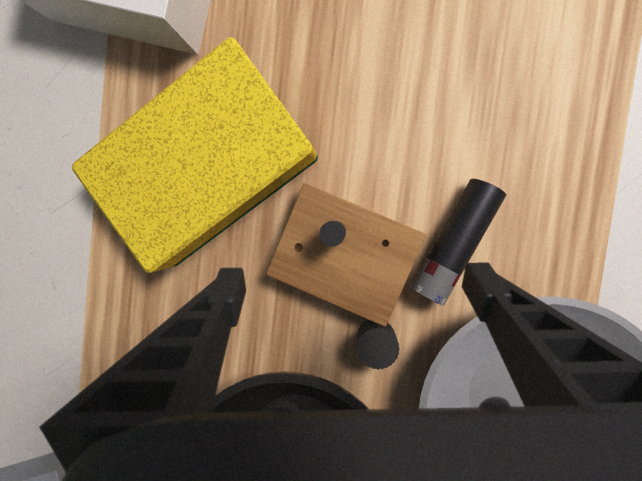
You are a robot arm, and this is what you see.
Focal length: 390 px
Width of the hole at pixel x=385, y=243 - 0.004 m
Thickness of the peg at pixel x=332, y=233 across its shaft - 0.013 m
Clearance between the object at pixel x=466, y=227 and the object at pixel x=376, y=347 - 0.026 m
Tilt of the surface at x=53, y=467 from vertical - 0 deg
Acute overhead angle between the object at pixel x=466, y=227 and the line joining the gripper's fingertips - 61 deg
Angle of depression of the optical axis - 84 deg
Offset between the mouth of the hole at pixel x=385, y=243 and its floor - 0.005 m
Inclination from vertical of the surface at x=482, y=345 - 50 deg
